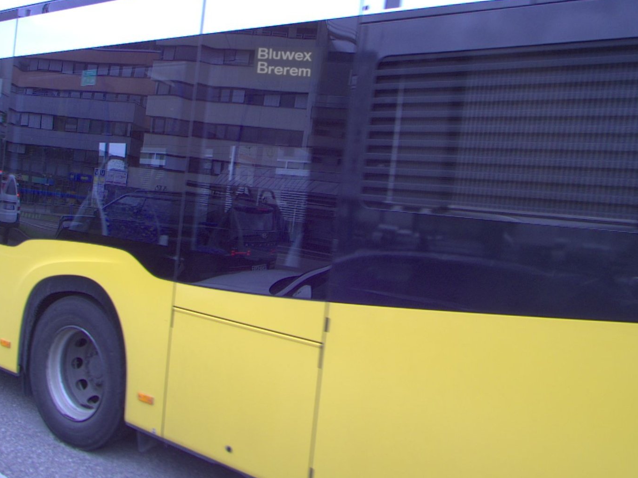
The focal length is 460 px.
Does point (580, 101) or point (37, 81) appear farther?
point (37, 81)

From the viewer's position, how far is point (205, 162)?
244 centimetres

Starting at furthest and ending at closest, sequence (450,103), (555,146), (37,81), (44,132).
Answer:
1. (44,132)
2. (37,81)
3. (450,103)
4. (555,146)

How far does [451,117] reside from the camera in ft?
6.49

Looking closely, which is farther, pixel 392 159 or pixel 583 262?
pixel 392 159

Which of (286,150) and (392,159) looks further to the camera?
(286,150)

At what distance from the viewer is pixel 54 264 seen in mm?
2859

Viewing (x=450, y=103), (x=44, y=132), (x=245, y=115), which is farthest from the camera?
(x=44, y=132)

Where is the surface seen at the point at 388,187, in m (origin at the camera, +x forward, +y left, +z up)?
(2.10, -0.31, 0.22)

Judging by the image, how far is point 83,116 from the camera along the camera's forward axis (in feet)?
17.2

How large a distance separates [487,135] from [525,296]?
0.63m

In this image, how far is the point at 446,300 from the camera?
181cm

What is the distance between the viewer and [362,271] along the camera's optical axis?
2.00m

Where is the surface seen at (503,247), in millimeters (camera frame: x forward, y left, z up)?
(1757, -681, -30)

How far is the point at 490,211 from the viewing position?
1.86 meters

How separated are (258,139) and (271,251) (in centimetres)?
142

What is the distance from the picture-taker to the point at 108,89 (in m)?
3.86

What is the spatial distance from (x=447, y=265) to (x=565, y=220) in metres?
0.44

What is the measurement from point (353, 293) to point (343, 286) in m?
0.07

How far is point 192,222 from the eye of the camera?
243 centimetres

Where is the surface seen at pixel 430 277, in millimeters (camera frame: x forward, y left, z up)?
(1867, -442, -149)

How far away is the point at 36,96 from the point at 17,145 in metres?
1.58

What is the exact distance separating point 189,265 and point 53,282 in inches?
47.8
